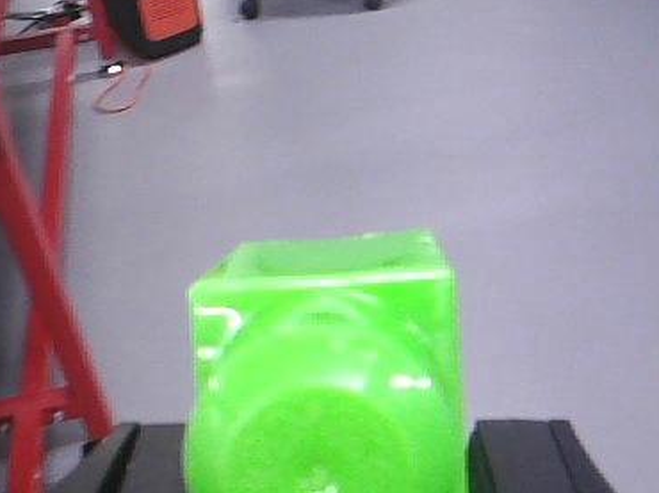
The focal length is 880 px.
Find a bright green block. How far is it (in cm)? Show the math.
Position in the image: (323, 412)
Endpoints: (184, 476), (466, 459)
Apparent span = √((466 - 184)² + (476 - 459)²) = 283 px
True span ≈ 3.0 cm
Depth = focal length × true span / apparent span = 880 × 3.0 / 283 = 9.3 cm
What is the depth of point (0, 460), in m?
1.481
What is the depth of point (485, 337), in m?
1.606
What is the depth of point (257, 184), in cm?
202.3
